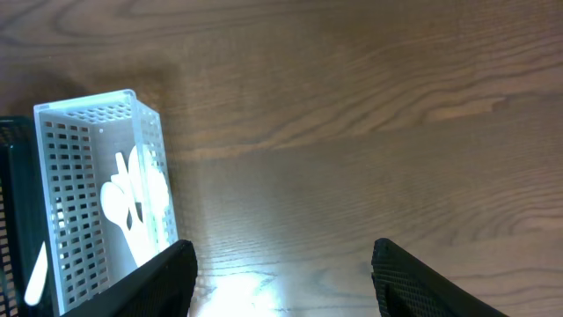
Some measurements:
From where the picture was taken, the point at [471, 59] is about 411 mm away.
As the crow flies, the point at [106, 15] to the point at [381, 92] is 428 mm.
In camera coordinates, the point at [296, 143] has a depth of 414 mm.
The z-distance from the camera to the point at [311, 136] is 414 mm.
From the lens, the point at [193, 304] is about 410 mm away.
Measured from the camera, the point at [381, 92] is 413 mm away.
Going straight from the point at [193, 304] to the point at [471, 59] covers 537 mm.
